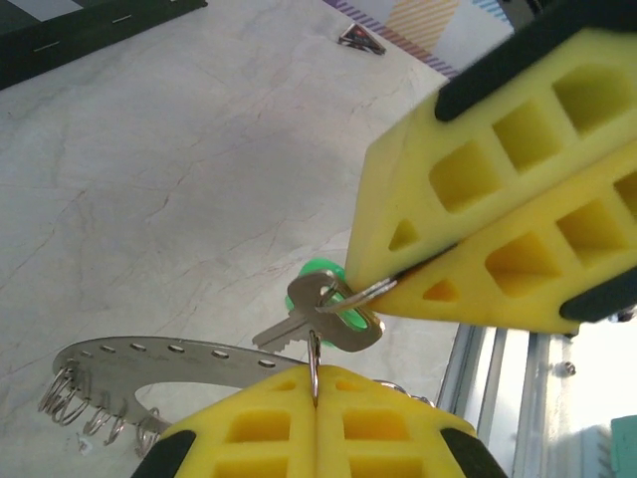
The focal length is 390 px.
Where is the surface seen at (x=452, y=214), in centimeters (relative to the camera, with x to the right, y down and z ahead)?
(2.5, -0.5, 7.0)

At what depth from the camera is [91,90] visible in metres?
0.321

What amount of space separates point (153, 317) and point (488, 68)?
22.3 centimetres

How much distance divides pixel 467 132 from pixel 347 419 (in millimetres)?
55

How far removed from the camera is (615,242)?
0.068 metres

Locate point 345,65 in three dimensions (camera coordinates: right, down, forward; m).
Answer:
(0.041, -0.218, 0.486)

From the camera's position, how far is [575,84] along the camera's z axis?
6.5 centimetres

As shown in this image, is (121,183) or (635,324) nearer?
(121,183)

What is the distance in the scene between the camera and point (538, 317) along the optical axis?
7.1 cm

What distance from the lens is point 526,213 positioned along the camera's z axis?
0.068 m

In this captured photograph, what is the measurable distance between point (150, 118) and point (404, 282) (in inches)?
12.40

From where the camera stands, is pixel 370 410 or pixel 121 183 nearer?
pixel 370 410

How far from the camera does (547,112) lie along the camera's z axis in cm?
6.4

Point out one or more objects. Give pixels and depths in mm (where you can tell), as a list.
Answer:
- keys [329, 320]: 90 mm
- keyring [148, 360]
- tabletop [179, 179]: 298 mm

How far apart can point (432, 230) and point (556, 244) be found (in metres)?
0.022

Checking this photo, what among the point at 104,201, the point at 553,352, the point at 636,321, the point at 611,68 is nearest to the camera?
the point at 611,68

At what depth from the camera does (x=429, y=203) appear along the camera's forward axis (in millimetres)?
69

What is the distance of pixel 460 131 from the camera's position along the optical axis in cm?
6.6
